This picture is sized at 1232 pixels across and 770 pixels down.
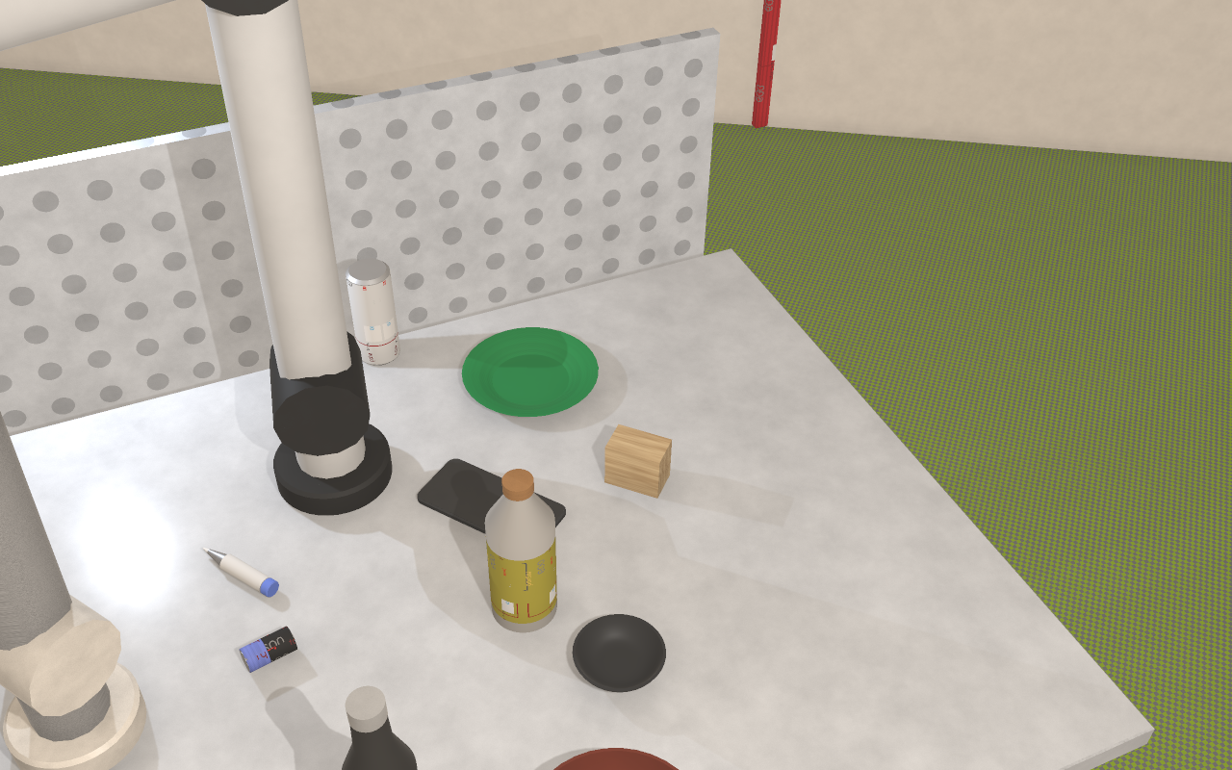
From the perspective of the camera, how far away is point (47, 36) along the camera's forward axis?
1017mm

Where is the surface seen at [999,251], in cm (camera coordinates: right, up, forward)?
(102.6, 35.7, 335.2)

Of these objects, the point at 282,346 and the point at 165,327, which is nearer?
the point at 282,346

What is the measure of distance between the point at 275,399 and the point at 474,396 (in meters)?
0.28

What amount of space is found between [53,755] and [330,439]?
1.305 feet

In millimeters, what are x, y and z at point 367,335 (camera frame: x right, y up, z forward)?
(-307, 61, 1548)

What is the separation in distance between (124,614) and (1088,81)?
316.6 centimetres

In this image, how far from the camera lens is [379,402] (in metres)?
1.53

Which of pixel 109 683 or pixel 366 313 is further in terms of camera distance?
pixel 366 313

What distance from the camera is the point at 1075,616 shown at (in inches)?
96.21

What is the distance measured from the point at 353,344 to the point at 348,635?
0.32m

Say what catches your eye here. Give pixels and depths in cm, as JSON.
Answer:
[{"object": "battery", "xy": [268, 649], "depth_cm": 123.1}, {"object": "can", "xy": [373, 311], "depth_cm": 152.3}]

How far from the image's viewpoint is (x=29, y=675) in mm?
1037

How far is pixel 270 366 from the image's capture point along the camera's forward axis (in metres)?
1.36

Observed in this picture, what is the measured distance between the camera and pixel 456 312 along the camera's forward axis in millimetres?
1777

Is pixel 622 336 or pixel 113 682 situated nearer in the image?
pixel 113 682

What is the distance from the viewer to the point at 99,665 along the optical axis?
3.608 ft

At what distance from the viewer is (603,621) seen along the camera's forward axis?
126.6 cm
